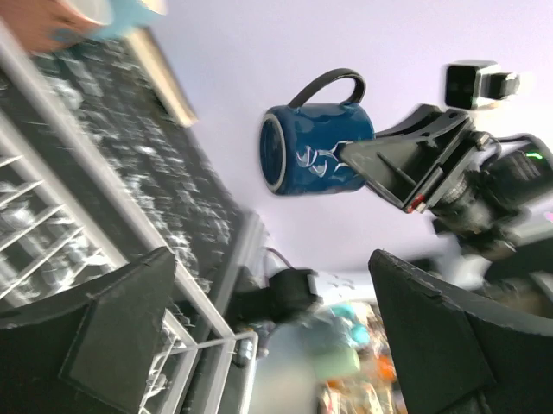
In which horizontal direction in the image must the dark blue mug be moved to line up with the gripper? Left
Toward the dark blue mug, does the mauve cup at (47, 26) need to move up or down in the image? Down
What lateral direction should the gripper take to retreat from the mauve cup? Right
